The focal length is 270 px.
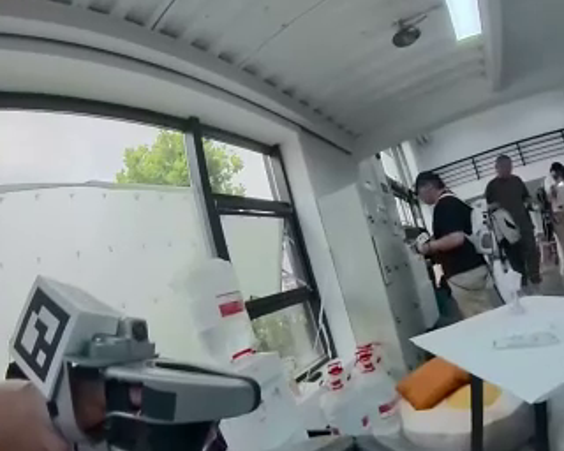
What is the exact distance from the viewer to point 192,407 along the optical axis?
14.9 centimetres

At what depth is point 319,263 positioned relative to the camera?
2.465 metres

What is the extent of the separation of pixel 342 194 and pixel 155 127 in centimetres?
154.6

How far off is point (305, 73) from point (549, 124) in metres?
6.762

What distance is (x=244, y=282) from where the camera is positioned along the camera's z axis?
82.31 inches

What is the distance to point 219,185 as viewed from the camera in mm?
2258

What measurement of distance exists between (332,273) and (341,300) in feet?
0.845

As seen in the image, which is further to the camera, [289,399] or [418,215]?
[418,215]

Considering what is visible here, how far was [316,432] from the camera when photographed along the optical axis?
130.6 centimetres

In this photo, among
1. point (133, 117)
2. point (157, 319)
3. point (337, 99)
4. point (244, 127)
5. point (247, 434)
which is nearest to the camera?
point (247, 434)

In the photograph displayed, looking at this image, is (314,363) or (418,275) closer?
(314,363)

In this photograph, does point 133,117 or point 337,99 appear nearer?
point 133,117

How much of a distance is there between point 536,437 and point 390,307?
158.8 cm

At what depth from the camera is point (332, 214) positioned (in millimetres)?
2390

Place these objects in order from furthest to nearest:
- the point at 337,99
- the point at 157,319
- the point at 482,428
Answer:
the point at 337,99, the point at 157,319, the point at 482,428

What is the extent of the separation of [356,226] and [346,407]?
1.452 m

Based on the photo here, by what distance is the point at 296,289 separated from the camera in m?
2.360

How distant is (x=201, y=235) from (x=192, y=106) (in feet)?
3.157

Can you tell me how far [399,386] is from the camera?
4.727 ft

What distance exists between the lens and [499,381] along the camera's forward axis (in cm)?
39.3

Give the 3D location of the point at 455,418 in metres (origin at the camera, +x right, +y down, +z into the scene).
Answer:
(0.855, 0.956, 0.907)

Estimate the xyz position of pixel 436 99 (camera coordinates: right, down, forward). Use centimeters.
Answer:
(171.0, -161.4, 284.1)

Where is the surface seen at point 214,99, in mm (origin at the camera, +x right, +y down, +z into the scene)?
(-517, -934, 2034)
